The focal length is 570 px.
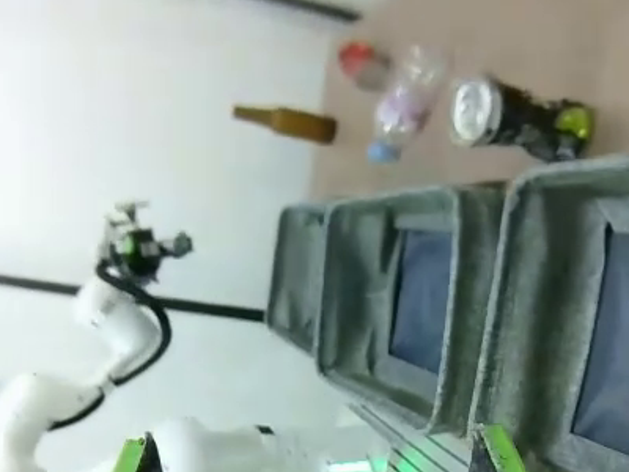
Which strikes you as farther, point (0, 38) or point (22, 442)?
point (0, 38)

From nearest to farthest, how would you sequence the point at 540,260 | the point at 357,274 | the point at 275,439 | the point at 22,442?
the point at 540,260 → the point at 357,274 → the point at 22,442 → the point at 275,439

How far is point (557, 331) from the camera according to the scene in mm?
416

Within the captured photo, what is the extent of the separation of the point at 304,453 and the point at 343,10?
4.410 ft

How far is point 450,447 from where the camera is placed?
2.609ft

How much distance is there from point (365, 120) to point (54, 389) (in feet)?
2.32

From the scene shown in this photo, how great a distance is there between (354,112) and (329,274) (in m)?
0.39

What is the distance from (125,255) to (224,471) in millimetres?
409

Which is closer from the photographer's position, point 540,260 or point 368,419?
point 540,260

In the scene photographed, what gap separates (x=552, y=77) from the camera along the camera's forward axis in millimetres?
505

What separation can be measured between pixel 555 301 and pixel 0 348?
1544 millimetres

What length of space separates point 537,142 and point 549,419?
219 mm

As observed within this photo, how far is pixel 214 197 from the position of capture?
61.97 inches

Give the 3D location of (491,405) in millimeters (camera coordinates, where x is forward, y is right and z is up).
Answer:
(407, 135, -126)

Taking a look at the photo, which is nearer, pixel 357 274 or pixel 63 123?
pixel 357 274

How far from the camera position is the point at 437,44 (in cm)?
73.2

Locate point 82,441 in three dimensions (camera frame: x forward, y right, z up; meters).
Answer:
(1.651, -0.743, -0.647)

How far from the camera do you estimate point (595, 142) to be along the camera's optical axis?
443 mm

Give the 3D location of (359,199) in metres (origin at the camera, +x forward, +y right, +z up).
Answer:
(0.649, 0.051, 0.042)

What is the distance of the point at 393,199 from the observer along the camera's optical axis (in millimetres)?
590

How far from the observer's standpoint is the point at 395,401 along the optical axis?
56.0cm

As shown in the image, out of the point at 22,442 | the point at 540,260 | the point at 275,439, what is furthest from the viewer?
the point at 275,439

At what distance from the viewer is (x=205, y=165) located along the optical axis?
1.58m
